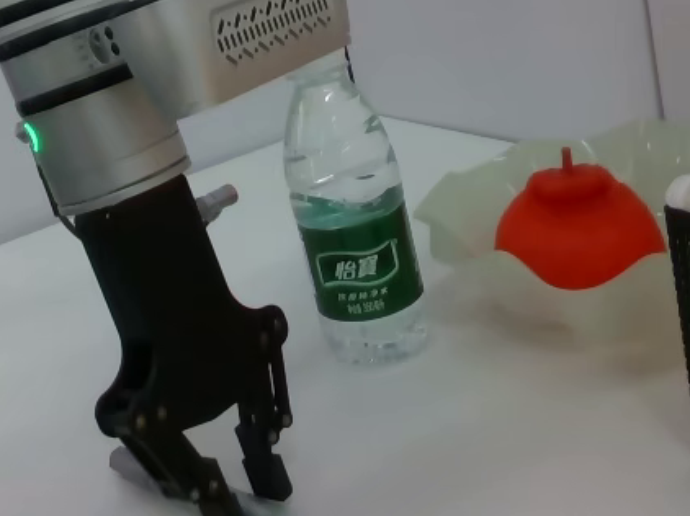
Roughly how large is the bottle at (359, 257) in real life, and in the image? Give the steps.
Actual size ≈ 15.7 cm
Endpoints: (321, 75), (381, 361)
Size in the image = √((381 - 321)² + (361 - 75)²) = 292 px
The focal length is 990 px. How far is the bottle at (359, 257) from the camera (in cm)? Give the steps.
Distance = focal length · actual size / size in the image = 990 · 15.7 / 292 = 53.2 cm
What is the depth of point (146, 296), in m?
0.379
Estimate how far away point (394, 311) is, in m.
0.515
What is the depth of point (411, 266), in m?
0.520
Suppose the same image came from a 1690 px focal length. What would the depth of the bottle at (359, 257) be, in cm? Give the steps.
Distance = focal length · actual size / size in the image = 1690 · 15.7 / 292 = 90.9 cm
